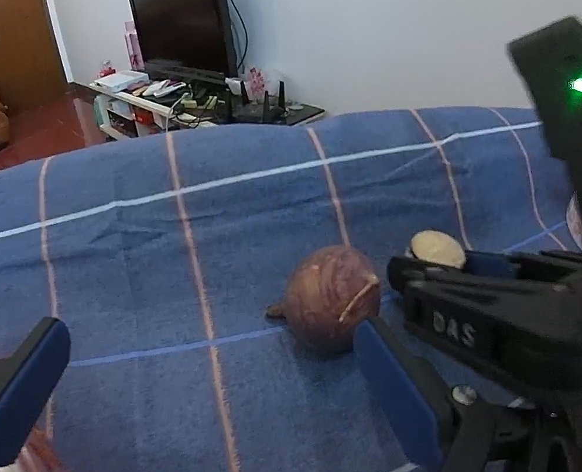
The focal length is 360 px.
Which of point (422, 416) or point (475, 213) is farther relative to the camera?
point (475, 213)

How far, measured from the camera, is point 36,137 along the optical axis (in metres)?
2.332

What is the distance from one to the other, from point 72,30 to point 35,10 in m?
0.700

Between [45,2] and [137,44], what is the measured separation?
7.651 feet

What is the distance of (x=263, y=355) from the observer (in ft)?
0.564

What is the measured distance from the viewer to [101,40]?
7.431 ft

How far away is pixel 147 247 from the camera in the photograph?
0.191 metres

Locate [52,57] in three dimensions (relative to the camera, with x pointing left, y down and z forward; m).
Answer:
(2.514, -1.999, 2.928)

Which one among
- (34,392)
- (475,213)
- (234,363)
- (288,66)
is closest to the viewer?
(34,392)

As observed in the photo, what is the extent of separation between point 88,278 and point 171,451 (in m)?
0.110

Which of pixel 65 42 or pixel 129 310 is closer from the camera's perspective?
pixel 129 310

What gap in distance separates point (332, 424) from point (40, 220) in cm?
20.0

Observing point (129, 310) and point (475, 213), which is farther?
point (475, 213)

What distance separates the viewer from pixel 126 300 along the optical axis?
0.182 meters

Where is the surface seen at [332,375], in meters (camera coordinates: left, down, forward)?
(-0.022, 0.066, 0.163)

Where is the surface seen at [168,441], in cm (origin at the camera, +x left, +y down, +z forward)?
(4.9, 9.2, 13.3)

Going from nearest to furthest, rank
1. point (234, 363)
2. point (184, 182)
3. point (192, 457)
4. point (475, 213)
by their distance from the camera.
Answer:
1. point (192, 457)
2. point (234, 363)
3. point (184, 182)
4. point (475, 213)

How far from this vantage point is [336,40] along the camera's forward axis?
1084 millimetres

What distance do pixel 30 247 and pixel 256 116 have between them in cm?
106.0

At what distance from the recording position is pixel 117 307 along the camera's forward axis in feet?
0.590

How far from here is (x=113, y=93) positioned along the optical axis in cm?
160.7

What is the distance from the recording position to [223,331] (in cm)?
18.1

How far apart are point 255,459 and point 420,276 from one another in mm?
112
